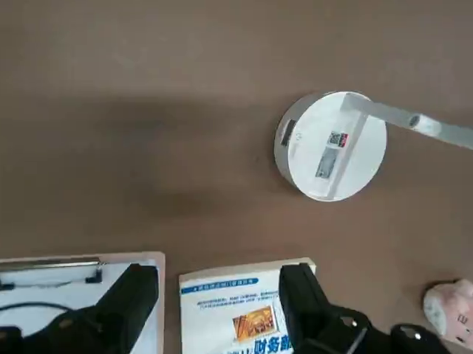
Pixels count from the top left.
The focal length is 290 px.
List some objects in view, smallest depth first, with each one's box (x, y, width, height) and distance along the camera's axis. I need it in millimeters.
clipboard: [0, 251, 165, 103]; 294 mm
white round lamp: [274, 91, 199, 110]; 295 mm
white book: [179, 257, 137, 97]; 351 mm
pink plush toy: [423, 280, 50, 70]; 416 mm

